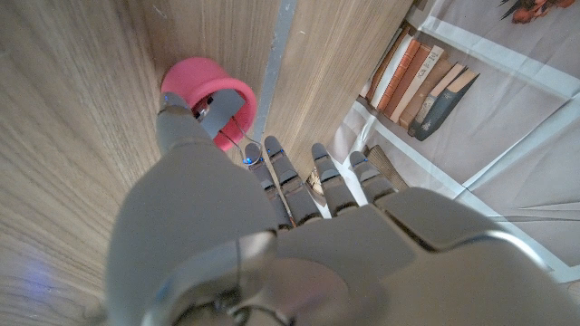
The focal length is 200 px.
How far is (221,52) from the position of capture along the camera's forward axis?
0.547 feet

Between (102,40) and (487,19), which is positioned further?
(487,19)

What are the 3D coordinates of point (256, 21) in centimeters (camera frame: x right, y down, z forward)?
(-2.5, -11.2, 16.7)

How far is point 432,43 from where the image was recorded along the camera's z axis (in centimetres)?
30.2

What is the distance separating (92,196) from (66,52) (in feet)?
0.405

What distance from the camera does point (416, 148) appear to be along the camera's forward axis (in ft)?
1.255

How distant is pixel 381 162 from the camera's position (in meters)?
0.451

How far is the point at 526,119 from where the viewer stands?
0.263m

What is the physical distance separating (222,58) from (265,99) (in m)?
0.080

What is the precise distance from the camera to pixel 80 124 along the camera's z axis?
0.451 feet

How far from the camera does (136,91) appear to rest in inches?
5.74

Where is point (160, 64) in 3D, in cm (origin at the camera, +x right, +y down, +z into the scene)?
(-8.9, -6.8, 14.4)

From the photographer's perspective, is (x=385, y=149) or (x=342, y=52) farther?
(x=385, y=149)

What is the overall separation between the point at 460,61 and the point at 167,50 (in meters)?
0.368

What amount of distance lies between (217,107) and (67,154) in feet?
0.364

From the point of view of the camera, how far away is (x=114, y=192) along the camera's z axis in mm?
196

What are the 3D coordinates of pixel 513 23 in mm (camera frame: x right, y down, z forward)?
(269, -158, 239)

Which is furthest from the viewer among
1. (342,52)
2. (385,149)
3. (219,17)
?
(385,149)

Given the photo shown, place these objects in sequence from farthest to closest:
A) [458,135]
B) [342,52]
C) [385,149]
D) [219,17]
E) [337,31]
[385,149], [458,135], [342,52], [337,31], [219,17]

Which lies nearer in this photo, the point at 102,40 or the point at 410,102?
the point at 102,40

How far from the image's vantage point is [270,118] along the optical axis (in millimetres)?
281

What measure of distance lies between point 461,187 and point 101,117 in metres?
0.487
